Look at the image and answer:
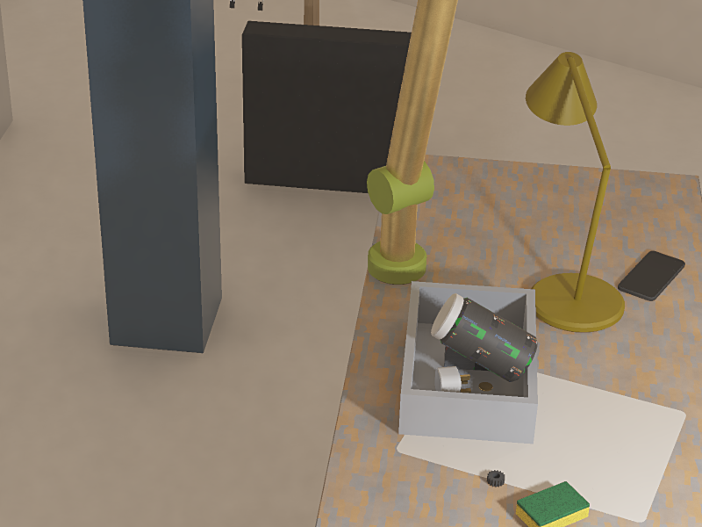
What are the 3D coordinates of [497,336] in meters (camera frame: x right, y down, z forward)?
(0.218, 0.109, 2.267)

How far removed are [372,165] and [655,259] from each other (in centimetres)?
196.3

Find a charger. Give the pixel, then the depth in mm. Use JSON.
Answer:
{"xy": [450, 379], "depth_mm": 2321}

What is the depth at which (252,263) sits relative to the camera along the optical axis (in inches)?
168.82

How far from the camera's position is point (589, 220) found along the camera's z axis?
2.803 meters

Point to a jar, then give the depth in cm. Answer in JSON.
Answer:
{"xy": [484, 337], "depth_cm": 226.3}

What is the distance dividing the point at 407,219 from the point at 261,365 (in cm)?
140.2

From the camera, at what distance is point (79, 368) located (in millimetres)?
3861

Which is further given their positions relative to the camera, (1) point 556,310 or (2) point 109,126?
(2) point 109,126

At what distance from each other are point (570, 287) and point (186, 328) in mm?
1525

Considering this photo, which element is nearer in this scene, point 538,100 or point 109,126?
point 538,100

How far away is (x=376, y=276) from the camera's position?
261.5cm

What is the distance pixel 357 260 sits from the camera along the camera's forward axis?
4312 millimetres

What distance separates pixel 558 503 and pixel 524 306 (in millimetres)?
445

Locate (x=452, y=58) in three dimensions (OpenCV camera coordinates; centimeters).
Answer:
(36.0, -72.9, 543.5)

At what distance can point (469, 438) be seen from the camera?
2.269 meters

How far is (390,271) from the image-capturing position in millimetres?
2595

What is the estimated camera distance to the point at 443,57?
7.754 feet

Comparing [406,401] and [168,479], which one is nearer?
[406,401]
